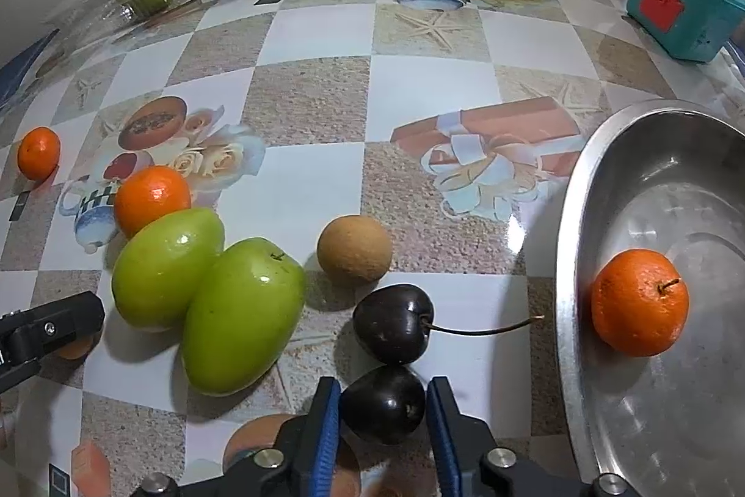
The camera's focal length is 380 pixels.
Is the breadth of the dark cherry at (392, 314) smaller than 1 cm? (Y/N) N
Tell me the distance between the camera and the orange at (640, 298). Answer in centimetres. about 10.2 cm
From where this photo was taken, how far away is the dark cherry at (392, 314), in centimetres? about 11.8 cm
